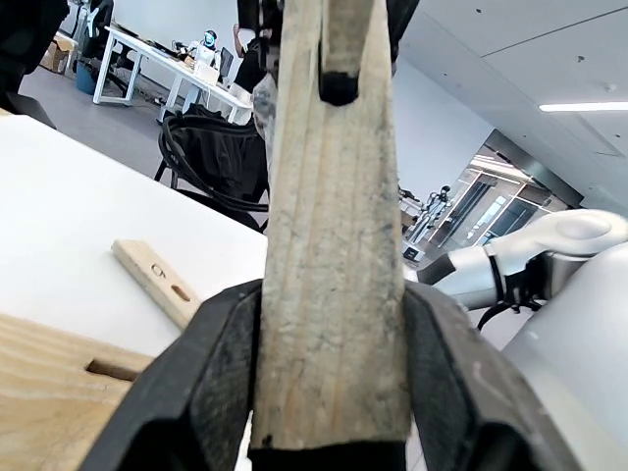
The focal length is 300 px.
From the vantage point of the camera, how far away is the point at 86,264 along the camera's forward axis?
1.127 ft

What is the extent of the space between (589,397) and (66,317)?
419 millimetres

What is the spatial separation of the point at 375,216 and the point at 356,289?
2.3 cm

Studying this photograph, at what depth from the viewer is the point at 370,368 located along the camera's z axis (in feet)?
0.262

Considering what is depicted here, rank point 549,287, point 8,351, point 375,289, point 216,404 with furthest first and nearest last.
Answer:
point 549,287
point 8,351
point 375,289
point 216,404

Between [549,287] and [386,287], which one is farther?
[549,287]

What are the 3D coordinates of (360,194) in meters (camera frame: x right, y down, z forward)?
(0.011, -0.020, 0.091)

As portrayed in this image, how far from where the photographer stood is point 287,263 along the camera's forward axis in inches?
3.37

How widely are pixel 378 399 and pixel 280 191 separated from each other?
0.066 metres

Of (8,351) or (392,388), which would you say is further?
(8,351)

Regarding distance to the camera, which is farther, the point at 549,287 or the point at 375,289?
the point at 549,287

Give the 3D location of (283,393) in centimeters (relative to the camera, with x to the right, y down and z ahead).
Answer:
(-1.1, 3.5, 7.7)

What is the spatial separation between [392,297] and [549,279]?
0.855 feet

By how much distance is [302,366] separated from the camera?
0.260ft

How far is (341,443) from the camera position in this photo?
0.248 ft

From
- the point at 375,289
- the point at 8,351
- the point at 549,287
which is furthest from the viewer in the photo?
the point at 549,287

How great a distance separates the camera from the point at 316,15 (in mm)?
105

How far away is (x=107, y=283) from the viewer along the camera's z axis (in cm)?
33.7

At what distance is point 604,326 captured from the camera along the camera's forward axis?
0.204m

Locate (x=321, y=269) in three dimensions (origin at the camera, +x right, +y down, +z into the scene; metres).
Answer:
(-0.001, 0.003, 0.085)

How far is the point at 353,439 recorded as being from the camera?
2.98 inches

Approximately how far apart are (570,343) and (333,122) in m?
0.235

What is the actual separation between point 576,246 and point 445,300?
0.263 meters
